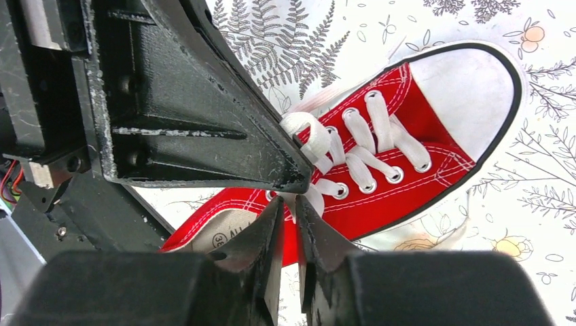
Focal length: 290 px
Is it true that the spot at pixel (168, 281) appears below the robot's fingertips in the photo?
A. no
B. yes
B. yes
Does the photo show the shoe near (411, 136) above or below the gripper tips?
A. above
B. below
A. above
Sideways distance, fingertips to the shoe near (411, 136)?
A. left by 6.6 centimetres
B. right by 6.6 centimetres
B. right by 6.6 centimetres
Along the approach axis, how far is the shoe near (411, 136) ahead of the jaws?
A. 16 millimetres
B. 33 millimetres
B. 33 millimetres
